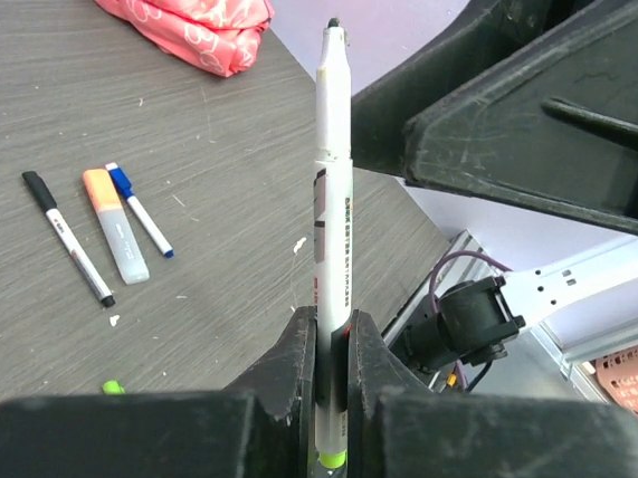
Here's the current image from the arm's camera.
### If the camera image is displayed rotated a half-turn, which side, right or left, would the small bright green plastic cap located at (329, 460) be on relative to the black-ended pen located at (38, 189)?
left

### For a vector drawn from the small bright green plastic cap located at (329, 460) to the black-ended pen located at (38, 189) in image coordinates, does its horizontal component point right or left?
left

